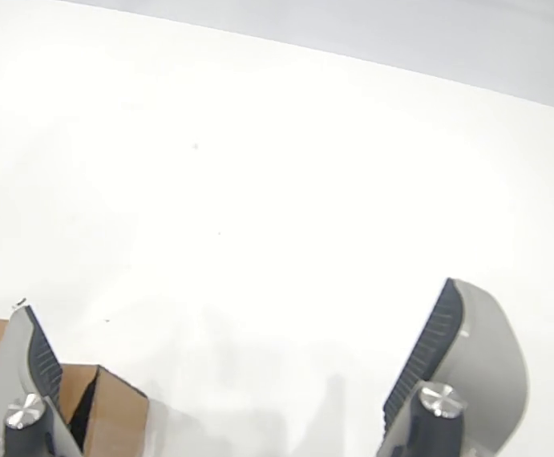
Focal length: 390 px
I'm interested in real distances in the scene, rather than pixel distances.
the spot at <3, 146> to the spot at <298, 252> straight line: 32.9 cm.
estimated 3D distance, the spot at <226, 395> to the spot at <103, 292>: 12.5 cm.
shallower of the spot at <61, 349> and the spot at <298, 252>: The spot at <61, 349>.
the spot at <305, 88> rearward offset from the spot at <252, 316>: 15.3 cm.
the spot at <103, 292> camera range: 27.9 cm.
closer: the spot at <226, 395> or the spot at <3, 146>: The spot at <226, 395>.
